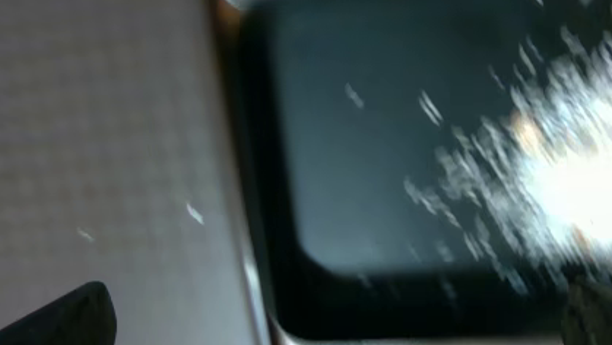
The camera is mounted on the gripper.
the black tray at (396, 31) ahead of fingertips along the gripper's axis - 18.3cm
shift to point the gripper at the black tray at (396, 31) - 3.5cm to the right, then 2.3cm up
